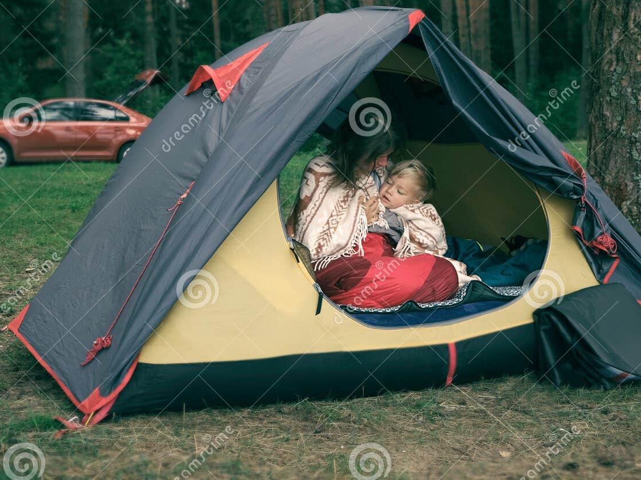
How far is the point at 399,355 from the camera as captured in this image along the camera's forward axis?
3.43m

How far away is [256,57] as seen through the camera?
12.0 ft

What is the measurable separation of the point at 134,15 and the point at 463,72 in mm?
22243

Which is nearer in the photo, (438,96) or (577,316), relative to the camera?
(577,316)

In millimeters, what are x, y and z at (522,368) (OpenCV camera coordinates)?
(947, 601, 3728)

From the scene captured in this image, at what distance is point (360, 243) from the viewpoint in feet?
13.4

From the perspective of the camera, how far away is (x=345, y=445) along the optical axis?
9.79ft

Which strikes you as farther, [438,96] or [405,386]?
[438,96]

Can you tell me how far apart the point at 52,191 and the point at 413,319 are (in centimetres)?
665

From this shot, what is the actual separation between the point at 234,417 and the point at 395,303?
1.01 meters

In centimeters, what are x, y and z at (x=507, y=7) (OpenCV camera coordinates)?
(613, -765, 2563)

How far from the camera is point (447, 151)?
5288mm

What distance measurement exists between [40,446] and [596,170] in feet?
12.7

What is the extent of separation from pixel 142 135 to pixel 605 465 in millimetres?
2924

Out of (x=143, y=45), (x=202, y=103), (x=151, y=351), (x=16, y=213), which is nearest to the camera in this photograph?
(x=151, y=351)

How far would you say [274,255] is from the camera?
3295mm

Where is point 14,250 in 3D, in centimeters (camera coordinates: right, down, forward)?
(-259, 9, 648)

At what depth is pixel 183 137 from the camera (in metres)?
3.71

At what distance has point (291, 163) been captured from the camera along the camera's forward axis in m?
9.28

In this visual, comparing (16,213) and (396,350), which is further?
(16,213)

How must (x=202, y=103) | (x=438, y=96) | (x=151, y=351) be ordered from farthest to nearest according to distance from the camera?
(x=438, y=96)
(x=202, y=103)
(x=151, y=351)

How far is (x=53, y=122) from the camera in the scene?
1263 centimetres

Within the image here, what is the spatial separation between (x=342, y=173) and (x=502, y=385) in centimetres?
135
